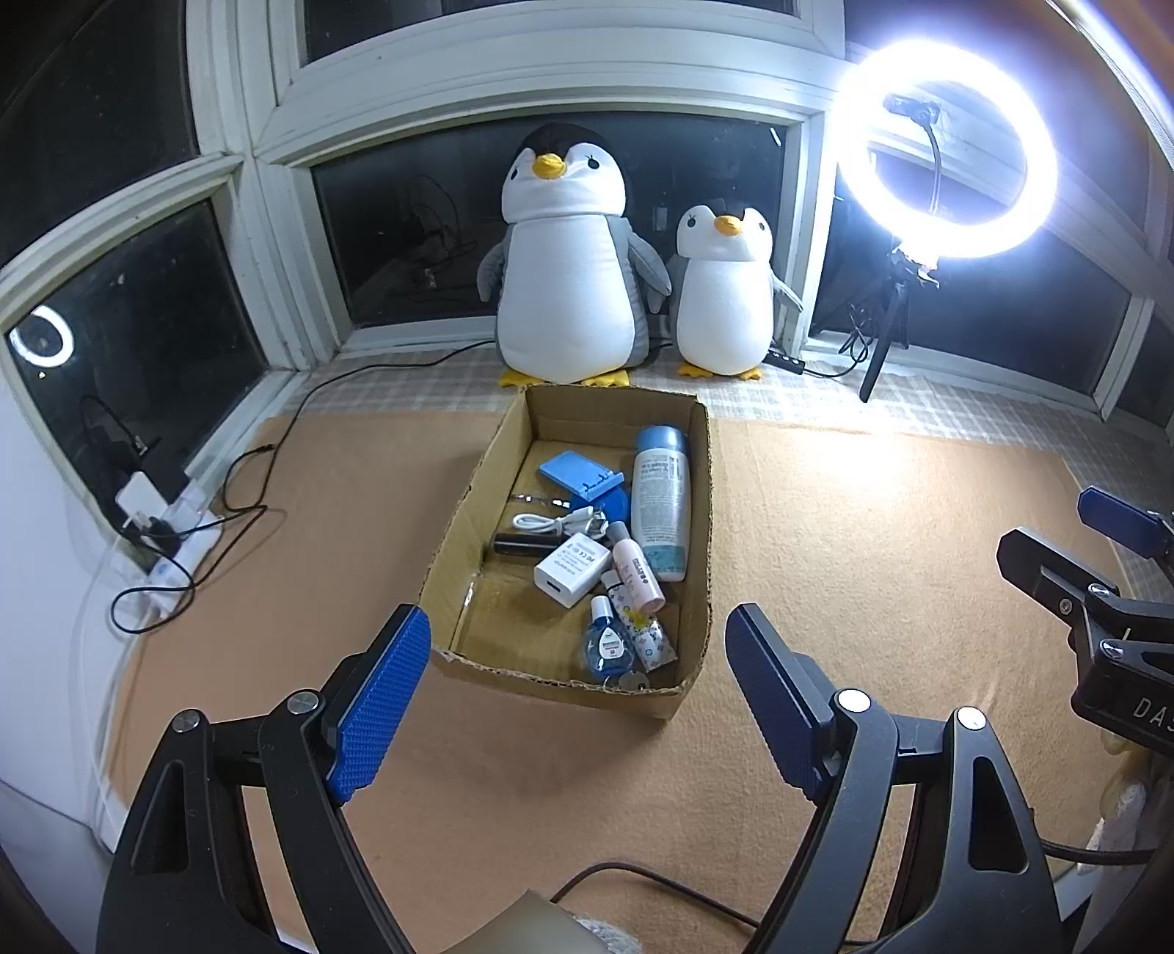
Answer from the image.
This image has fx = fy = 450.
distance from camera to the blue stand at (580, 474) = 15.0 in
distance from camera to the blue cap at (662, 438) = 15.0 in
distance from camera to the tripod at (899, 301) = 16.3 in
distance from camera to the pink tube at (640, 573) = 11.6 in
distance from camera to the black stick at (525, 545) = 13.5 in
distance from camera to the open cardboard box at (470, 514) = 12.9 in
